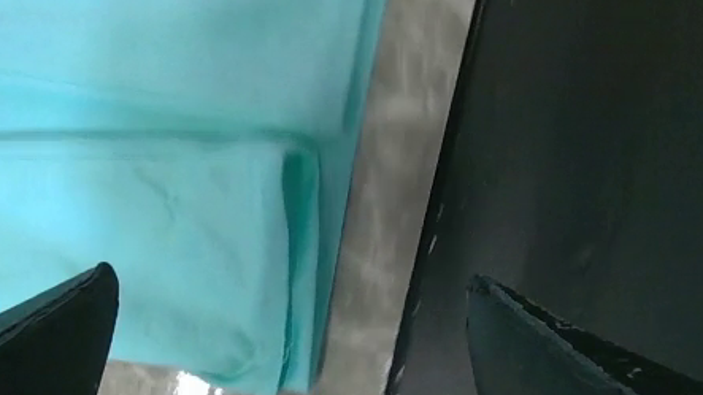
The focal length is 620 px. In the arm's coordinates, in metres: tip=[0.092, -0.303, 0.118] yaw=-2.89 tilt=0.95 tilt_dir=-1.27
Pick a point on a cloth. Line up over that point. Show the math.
Cloth: at (91, 43)
Going straight down, the gripper lands at: (316, 274)
Gap right in the picture ≈ -0.097 m
Gap up in the picture ≈ 0.094 m
Picture right, in the arm's axes = (cos(yaw), sin(yaw)) = (cos(-2.89), sin(-2.89)) = (-0.969, -0.249)
Picture up, in the arm's axes = (-sin(yaw), cos(yaw)) = (0.249, -0.969)
Move = gap right × picture right + gap up × picture up = -0.097 × (-0.969, -0.249) + 0.094 × (0.249, -0.969) = (0.117, -0.067) m
Goal = tip + move = (0.092, -0.303) + (0.117, -0.067) = (0.209, -0.370) m
Length of the move = √(0.117² + (-0.067)²) = 0.135 m
Already lined up (within 0.02 m)? 0.135 ≥ 0.02, so no
